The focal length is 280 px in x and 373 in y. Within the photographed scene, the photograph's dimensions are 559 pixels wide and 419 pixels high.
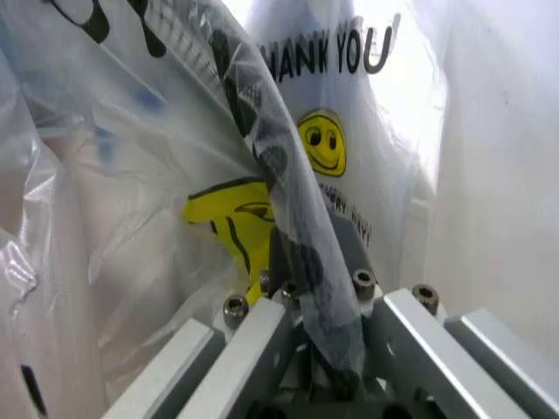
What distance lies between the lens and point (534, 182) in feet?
0.931

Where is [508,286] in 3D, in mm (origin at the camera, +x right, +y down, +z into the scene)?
(266, 64, 320)

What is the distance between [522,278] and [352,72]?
0.257 m

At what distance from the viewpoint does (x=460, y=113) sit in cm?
30.2

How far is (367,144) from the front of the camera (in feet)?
0.928

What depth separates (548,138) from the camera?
270 millimetres

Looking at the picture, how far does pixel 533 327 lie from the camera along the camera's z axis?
31.8 centimetres

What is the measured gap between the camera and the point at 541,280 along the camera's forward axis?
30.3 centimetres

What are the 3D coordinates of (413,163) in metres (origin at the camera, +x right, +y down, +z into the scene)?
(0.116, -0.030, 0.239)

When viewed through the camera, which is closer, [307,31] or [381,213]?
[381,213]

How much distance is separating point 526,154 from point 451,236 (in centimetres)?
9.6

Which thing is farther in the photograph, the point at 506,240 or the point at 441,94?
the point at 506,240

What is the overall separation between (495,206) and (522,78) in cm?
9.9

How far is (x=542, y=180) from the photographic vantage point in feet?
0.919

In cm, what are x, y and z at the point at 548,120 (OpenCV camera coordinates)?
(25.9, -6.5, 26.7)

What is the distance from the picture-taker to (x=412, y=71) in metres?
0.238

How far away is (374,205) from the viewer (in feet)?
0.945

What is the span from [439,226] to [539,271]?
0.328 feet

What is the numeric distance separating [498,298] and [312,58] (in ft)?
1.017

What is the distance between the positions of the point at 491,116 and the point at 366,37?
14.9cm

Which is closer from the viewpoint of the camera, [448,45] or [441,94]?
[441,94]
